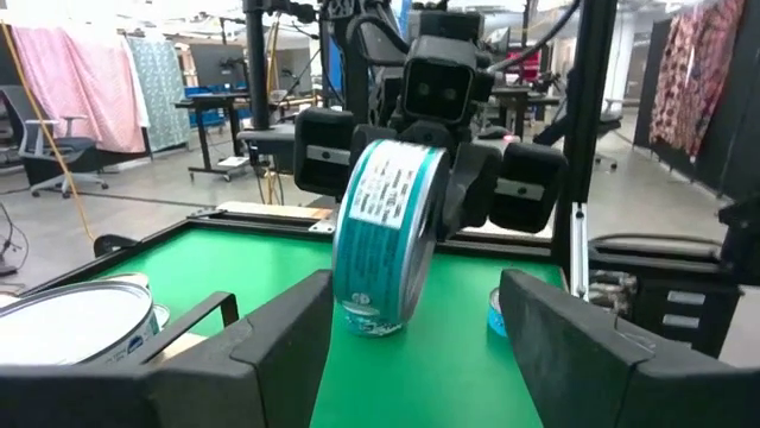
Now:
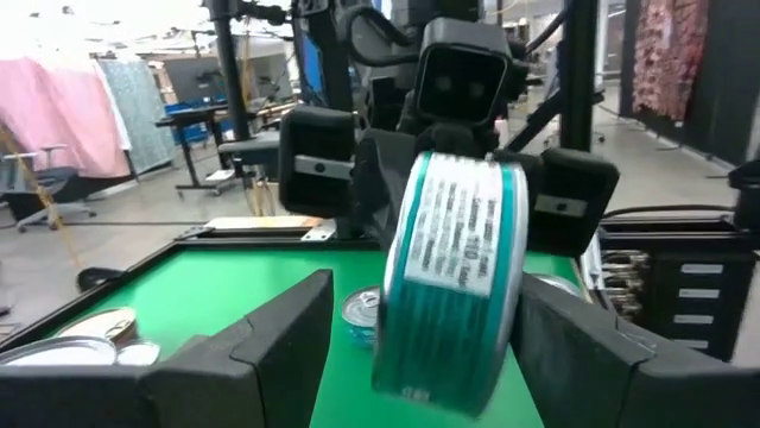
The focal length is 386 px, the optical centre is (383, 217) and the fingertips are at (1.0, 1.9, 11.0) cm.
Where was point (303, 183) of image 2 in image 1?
[313, 167]
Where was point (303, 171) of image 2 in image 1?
[313, 158]
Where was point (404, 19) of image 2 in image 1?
[415, 32]
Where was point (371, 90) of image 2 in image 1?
[382, 87]
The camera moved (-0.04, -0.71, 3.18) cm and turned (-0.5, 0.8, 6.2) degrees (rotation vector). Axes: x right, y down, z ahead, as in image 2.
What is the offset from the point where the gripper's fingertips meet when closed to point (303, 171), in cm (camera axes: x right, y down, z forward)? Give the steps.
In image 1: (313, 158)
Lens distortion: small
Without the rotation = (313, 158) rotated by (0.5, -0.8, -6.2) degrees = (301, 163)
Parallax in y = 163 - 171 = -8 px, too small to triangulate
Estimated depth ~ 22.3 cm
Right of the camera = (x - centre x) * depth / focal length = (303 - 383) * 22.3 / 386 = -4.6 cm
Down from the camera = (y - centre y) * depth / focal length = (171 - 217) * 22.3 / 386 = -2.7 cm
Offset = (right, down, depth) - fingertips = (-4.6, -2.7, 22.3) - (1.0, 1.9, 11.0) = (-5.6, -4.6, 11.3) cm
Between the fingers? no
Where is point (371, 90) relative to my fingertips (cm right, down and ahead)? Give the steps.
In image 1: (382, 87)
Lens distortion: small
Without the rotation = (382, 87) rotated by (0.5, -0.8, -6.2) degrees = (362, 84)
Parallax in x = 362 - 371 = -9 px, too small to triangulate
Estimated depth ~ 31.2 cm
Right of the camera = (x - centre x) * depth / focal length = (371 - 383) * 31.2 / 386 = -1.0 cm
Down from the camera = (y - centre y) * depth / focal length = (90 - 217) * 31.2 / 386 = -10.3 cm
Offset = (right, down, depth) - fingertips = (-1.0, -10.3, 31.2) - (1.0, 1.9, 11.0) = (-2.0, -12.2, 20.2) cm
Between the fingers? no
